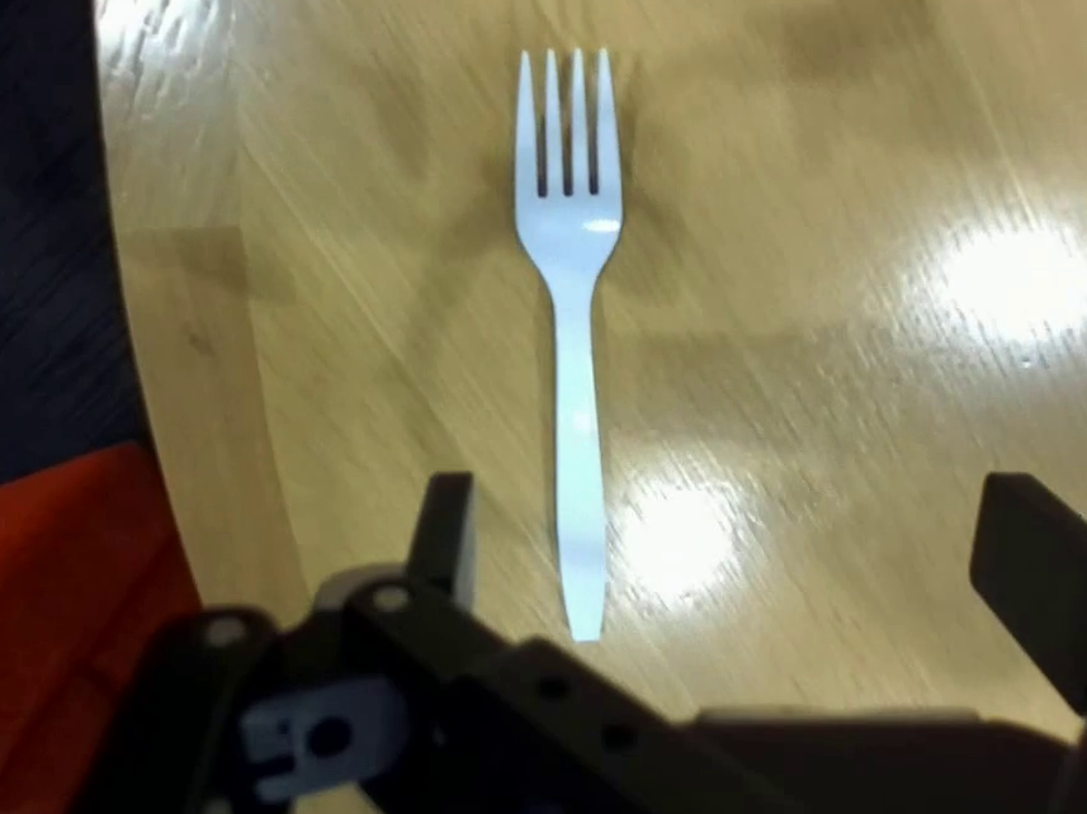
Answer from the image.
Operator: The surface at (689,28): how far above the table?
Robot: 0.0 centimeters.
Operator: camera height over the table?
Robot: 22.7 centimeters.
